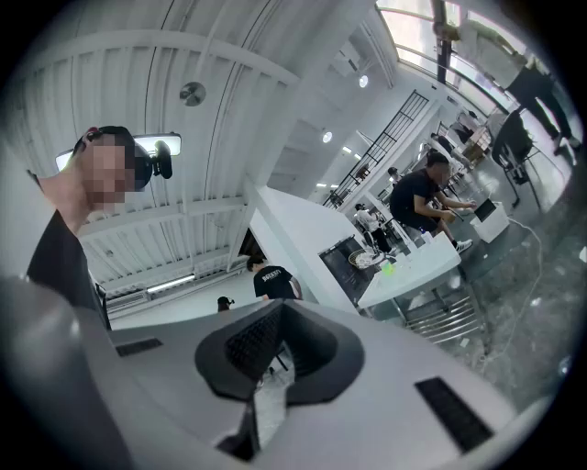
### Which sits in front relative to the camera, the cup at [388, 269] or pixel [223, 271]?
the cup at [388, 269]

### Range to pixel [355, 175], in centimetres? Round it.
624 cm

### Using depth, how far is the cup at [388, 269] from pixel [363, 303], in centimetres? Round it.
37 cm

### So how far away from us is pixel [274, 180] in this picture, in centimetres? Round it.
711 cm

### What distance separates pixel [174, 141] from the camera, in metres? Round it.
0.83 m

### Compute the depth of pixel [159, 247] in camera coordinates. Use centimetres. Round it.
202 cm

